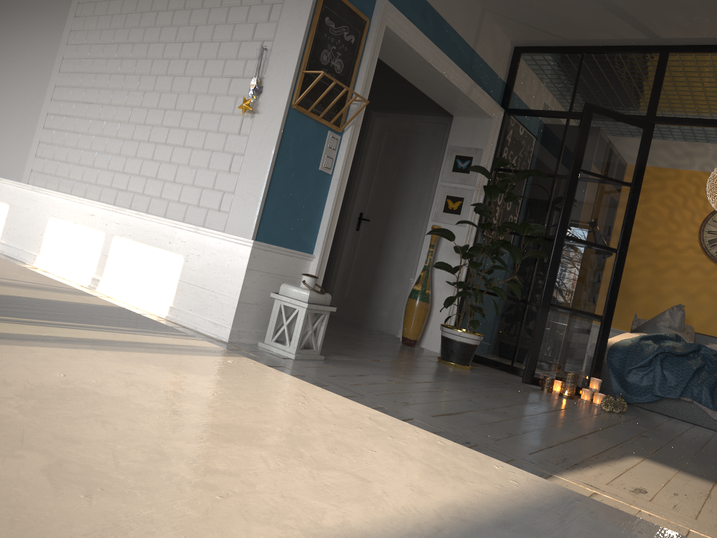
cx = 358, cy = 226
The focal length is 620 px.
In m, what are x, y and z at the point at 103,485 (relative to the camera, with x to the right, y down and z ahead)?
(-0.09, 0.09, 0.21)

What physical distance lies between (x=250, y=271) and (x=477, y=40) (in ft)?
10.0

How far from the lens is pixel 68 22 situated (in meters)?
5.17

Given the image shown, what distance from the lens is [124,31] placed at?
467 cm

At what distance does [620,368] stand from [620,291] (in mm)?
2500

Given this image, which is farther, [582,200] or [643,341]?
[643,341]

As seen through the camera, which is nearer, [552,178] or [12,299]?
[12,299]

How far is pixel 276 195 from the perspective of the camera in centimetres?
365

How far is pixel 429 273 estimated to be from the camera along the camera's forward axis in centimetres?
562

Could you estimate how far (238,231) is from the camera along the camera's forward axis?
360 centimetres

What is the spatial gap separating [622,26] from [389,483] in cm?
552

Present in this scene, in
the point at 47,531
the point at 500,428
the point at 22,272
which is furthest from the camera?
the point at 500,428

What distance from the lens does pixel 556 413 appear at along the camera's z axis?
151 inches

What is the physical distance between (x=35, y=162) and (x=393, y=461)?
5446 millimetres

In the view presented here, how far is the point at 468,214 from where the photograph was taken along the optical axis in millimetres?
5741

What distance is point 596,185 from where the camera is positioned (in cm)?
502

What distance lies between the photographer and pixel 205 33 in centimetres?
412

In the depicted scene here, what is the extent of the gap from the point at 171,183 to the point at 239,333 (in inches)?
44.9

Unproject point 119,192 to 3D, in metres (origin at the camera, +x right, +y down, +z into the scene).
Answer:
(-1.67, -0.23, 4.32)

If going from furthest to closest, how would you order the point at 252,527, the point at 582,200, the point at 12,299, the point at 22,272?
the point at 582,200 > the point at 22,272 > the point at 12,299 > the point at 252,527

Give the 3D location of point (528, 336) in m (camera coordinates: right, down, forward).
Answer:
(1.48, 0.95, 5.38)

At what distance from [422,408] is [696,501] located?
119 centimetres

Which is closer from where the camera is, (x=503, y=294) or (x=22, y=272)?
(x=22, y=272)
